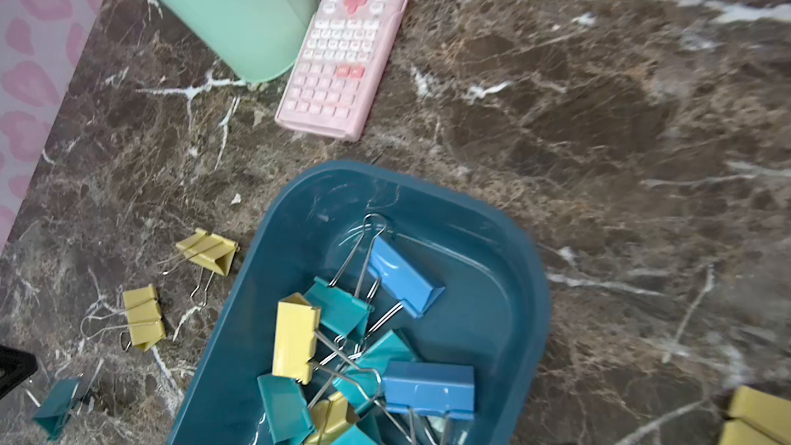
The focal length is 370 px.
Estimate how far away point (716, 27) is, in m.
0.208
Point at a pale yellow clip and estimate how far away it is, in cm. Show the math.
Pixel: (140, 299)
Opposite edges: (137, 289), (150, 347)
Apparent size = √((150 − 137)² + (347 − 289)²) = 59 px
Actual size ≈ 5.2 cm
Distance from the camera = focal length × actual size ÷ apparent size = 370 × 5.2 ÷ 59 = 32.6 cm
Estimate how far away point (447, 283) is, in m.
0.238
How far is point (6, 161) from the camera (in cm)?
50.6
